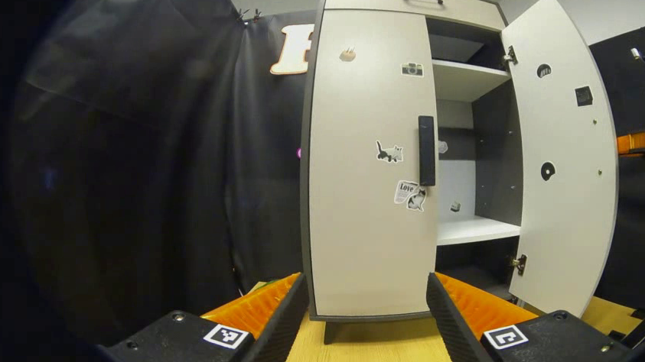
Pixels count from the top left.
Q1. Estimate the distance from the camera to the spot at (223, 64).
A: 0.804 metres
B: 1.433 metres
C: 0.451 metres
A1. A

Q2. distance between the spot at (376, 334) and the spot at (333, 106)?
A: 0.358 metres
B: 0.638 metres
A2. B

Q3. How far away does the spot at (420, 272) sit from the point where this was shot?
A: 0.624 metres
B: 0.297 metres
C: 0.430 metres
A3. C

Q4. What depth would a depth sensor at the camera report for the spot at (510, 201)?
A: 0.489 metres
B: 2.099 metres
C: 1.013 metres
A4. A

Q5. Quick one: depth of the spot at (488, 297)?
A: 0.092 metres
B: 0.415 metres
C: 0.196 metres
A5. A

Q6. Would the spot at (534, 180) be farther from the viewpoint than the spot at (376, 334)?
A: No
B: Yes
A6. A

